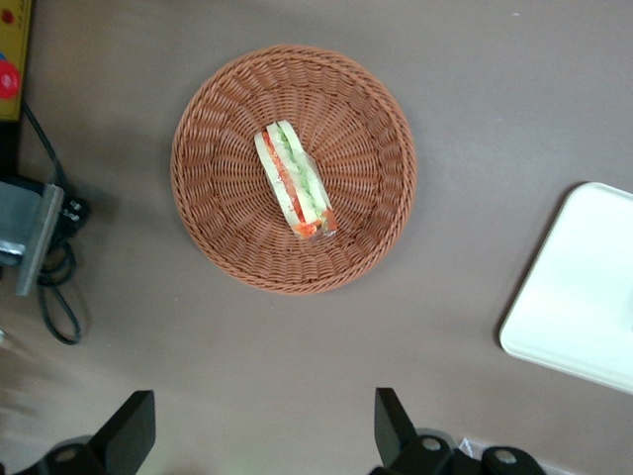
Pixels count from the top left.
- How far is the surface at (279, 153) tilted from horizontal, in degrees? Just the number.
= 46
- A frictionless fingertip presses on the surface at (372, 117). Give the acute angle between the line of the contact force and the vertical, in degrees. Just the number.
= 63
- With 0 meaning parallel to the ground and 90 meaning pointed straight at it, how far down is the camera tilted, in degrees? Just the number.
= 76
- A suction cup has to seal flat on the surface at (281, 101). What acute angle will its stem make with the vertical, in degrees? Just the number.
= 1
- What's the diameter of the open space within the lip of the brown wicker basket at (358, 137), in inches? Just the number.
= 10.8
